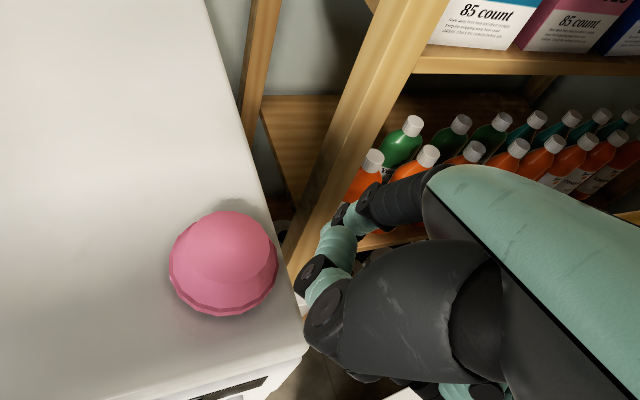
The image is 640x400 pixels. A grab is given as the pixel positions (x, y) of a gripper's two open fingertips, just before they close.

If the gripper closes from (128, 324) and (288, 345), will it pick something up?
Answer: No

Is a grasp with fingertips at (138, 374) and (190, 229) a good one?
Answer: No

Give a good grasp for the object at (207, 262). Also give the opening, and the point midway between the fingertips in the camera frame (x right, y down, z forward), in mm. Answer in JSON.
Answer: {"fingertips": [[148, 259], [293, 280]], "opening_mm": 87, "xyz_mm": [-59, 43, 247]}

